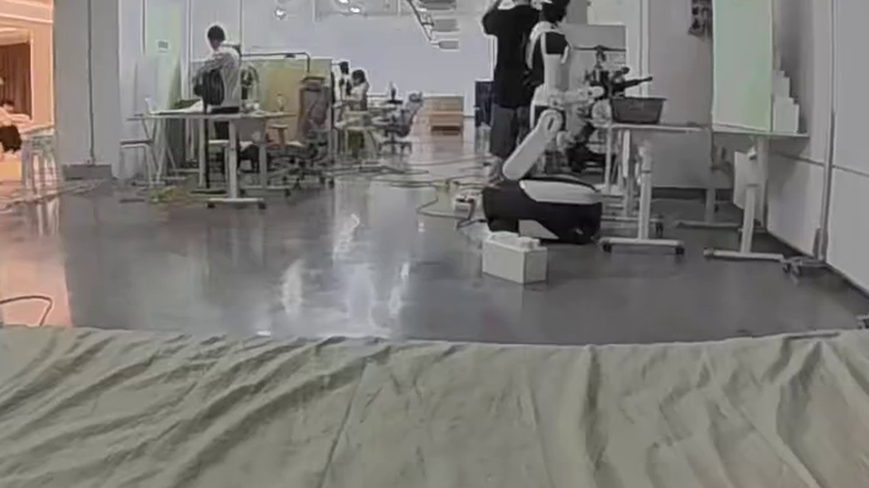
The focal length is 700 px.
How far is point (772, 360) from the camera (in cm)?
90.1
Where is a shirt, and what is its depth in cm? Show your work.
Position in the image: (516, 20)
Edge pixels: (511, 4), (511, 106)
Apparent size = 106 - 4 = 102 px
Physical size ~ 64.8 cm
Depth = focal length * physical size / apparent size = 700 * 64.8 / 102 = 444.7 cm
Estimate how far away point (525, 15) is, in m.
4.140
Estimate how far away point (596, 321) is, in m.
2.667
